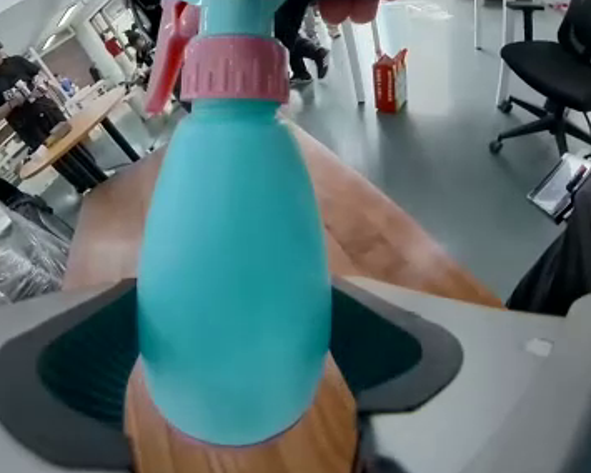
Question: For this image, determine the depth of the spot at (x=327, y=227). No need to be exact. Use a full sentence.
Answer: The depth of the spot at (x=327, y=227) is 34 cm.

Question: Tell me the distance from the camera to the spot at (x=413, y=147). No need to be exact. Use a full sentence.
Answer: From the lens, the spot at (x=413, y=147) is about 126 cm away.

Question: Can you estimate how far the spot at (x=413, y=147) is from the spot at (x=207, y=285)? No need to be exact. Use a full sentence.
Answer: The real-world distance between the spot at (x=207, y=285) and the spot at (x=413, y=147) is approximately 144 cm.

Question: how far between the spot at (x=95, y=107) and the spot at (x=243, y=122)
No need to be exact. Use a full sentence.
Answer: The actual distance between the spot at (x=95, y=107) and the spot at (x=243, y=122) is close to 193 cm.

